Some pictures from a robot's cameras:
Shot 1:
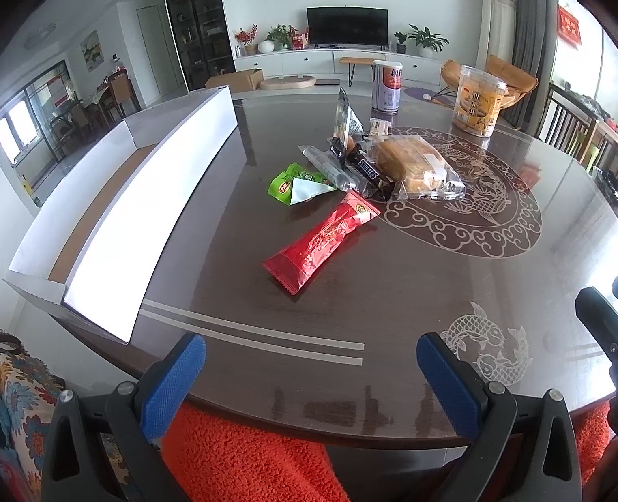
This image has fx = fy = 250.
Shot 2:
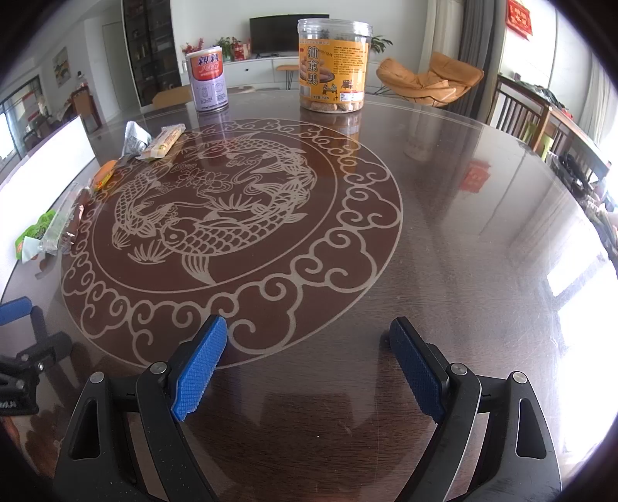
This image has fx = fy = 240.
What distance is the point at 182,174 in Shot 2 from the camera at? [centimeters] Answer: approx. 21.7 cm
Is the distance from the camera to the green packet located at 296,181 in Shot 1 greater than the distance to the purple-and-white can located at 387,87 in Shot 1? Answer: no
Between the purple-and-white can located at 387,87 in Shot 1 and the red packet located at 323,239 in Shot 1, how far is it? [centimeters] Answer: approx. 44.3 cm
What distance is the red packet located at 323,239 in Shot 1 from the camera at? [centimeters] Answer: approx. 26.1 cm
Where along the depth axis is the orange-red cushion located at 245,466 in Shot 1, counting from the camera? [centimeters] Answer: approx. 14.3 cm
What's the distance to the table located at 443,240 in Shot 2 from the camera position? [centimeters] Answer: approx. 16.1 cm
